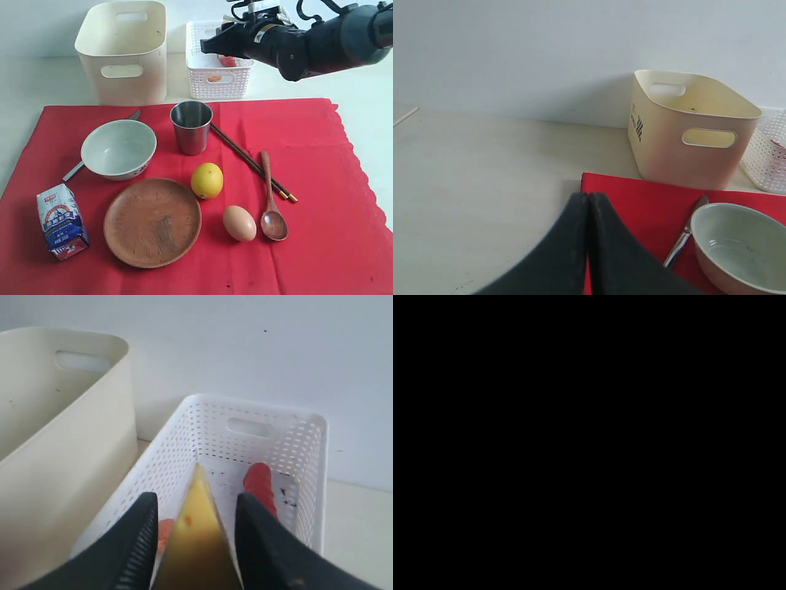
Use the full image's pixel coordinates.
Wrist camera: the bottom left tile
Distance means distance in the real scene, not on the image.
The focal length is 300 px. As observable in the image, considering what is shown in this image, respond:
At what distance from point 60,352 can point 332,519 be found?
1.154 feet

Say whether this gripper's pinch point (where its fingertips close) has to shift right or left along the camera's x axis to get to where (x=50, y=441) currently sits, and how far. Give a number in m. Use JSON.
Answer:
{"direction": "left", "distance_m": 0.099}

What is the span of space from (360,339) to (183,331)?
0.157 metres

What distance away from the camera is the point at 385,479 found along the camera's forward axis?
32.0 cm

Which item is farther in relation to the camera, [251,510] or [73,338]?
[73,338]

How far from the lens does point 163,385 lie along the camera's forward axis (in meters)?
0.346

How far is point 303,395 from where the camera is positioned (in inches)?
11.67

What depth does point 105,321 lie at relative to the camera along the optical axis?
1.067 ft

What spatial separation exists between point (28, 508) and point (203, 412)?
0.195 m

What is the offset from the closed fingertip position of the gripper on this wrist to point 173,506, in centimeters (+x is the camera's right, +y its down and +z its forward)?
(-2.4, 4.5, 19.7)

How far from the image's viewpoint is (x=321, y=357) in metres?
0.270

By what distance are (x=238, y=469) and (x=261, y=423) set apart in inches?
2.61

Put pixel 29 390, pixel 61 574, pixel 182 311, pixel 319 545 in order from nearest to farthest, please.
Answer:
pixel 61 574, pixel 319 545, pixel 182 311, pixel 29 390

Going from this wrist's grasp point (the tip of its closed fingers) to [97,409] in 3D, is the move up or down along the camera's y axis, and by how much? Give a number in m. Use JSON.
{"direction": "up", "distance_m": 0.052}

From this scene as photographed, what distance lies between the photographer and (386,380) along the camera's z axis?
263 mm

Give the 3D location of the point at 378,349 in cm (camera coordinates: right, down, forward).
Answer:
(15.0, -6.6, 25.1)

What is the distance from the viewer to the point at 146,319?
12.06 inches

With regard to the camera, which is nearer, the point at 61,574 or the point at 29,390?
the point at 61,574

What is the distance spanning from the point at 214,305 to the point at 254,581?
0.242m

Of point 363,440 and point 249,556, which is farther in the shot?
point 363,440

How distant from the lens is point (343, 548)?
0.280 m

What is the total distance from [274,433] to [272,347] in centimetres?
9.0

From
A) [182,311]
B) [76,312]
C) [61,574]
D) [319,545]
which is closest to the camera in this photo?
[61,574]

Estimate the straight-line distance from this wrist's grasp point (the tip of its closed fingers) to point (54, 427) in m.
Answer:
0.134

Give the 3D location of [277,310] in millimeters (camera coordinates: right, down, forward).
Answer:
(70, -102, 259)

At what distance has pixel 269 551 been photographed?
7.7 centimetres

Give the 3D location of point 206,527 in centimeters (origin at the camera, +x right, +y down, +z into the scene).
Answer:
(0.3, 3.0, 9.5)
